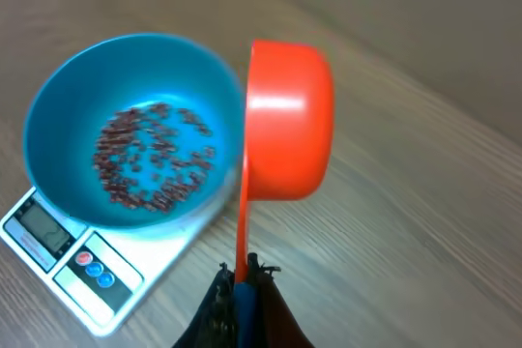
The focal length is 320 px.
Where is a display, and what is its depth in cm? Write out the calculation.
Pixel: (39, 222)
Opposite edges: (35, 237), (53, 218)
Size in pixels = √((53 - 35)² + (237 - 218)²) = 26 px
Actual size ≈ 2.3 cm
Depth = focal length × actual size / size in pixels = 320 × 2.3 / 26 = 28.3 cm
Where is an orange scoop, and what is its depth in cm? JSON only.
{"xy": [290, 93], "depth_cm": 9.8}
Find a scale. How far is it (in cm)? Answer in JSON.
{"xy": [99, 267], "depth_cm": 27.9}
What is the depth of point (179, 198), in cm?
27.7
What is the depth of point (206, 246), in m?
0.306
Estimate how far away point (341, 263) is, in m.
0.304
